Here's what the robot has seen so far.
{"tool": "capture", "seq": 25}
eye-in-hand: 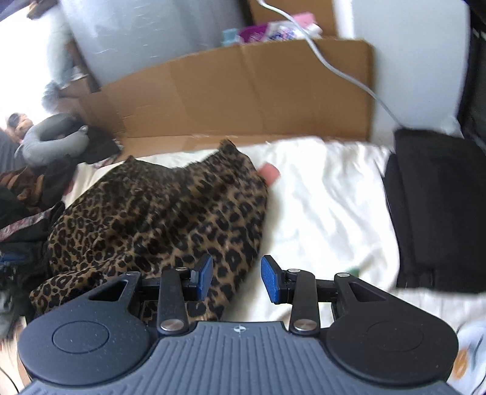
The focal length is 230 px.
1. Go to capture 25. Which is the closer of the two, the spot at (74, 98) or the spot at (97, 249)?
the spot at (97, 249)
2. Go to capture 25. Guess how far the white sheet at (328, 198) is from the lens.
32.0 cm
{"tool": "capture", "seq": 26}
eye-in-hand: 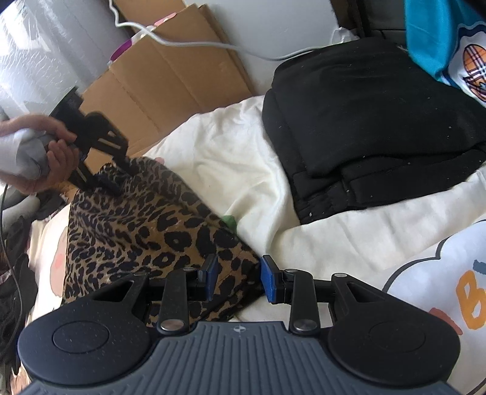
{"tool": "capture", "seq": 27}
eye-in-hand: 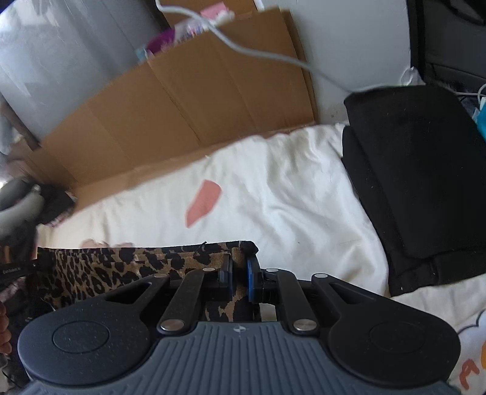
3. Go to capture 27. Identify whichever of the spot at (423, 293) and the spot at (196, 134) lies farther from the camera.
the spot at (196, 134)
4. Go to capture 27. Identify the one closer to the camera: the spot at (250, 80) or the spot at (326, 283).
the spot at (326, 283)
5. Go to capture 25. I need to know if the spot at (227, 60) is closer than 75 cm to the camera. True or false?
true
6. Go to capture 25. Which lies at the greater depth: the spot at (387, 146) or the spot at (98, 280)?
the spot at (387, 146)
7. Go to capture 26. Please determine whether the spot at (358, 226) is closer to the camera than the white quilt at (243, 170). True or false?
true
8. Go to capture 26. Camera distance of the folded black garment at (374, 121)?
17.1 cm
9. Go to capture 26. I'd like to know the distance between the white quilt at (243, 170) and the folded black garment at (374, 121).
15.4 cm
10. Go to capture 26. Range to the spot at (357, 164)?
16.9 cm
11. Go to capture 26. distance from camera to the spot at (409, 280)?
11.5 cm
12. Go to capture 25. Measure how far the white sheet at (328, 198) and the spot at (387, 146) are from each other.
20.2 cm
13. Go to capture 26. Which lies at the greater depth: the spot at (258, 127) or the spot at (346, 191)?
the spot at (258, 127)
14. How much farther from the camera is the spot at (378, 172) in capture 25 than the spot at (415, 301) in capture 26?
21.8 cm
